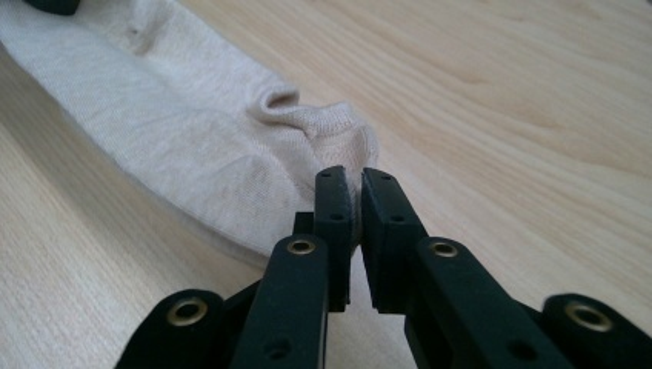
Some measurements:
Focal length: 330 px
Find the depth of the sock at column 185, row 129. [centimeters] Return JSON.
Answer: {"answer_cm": 11}
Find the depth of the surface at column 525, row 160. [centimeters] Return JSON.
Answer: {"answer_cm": 18}
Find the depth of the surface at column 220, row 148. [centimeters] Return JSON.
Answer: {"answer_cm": 11}
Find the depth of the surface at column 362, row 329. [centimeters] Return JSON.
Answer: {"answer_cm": 12}
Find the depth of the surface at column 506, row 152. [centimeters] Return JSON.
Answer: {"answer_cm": 18}
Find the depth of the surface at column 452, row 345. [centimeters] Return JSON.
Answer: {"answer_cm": 5}
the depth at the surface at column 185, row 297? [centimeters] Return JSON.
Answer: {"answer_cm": 6}
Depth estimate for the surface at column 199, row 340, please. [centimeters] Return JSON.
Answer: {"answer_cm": 5}
